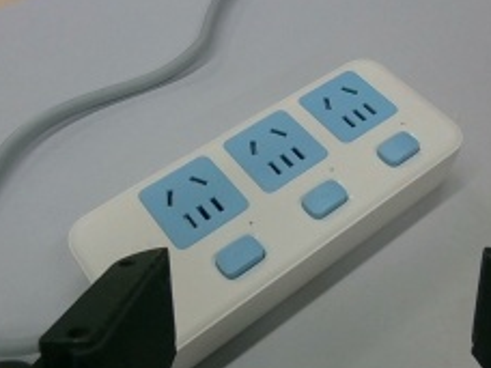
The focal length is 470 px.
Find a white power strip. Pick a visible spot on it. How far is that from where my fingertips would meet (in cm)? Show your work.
Where the fingertips would meet: at (328, 276), depth ~ 11.4 cm
White power strip: at (261, 207), depth ~ 18.8 cm
Forward = object depth - fingertip depth = 18.8 - 11.4 = 7.4 cm
Right of the fingertips ~ -2.0 cm
Down from the fingertips ~ -2.3 cm
Straight-line distance = sqrt(forward**2 + right**2 + down**2) = sqrt(7.4**2 + (-2.0)**2 + (-2.3)**2) = 8.0 cm
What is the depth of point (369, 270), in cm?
21.0
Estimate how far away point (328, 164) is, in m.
0.198
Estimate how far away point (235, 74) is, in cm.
26.8
